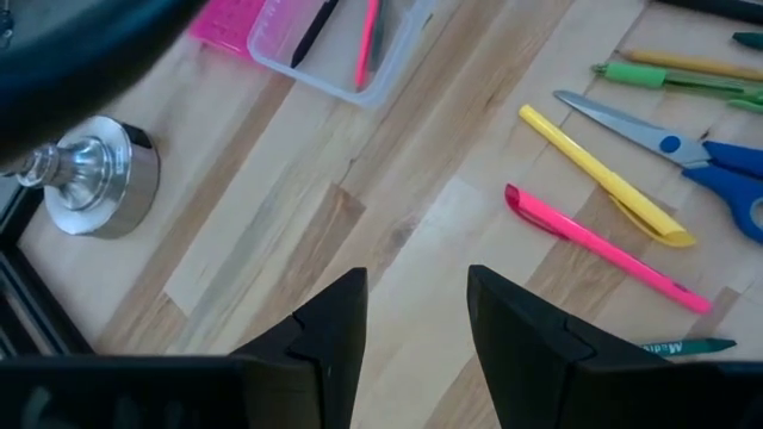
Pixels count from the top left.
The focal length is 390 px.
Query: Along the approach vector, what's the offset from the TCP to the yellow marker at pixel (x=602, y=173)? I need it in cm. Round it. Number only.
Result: 15
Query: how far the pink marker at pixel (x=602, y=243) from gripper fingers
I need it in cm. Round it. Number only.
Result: 19
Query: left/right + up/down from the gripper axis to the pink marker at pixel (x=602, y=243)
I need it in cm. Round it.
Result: right 13 / down 4
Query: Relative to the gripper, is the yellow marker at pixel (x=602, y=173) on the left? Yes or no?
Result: No.
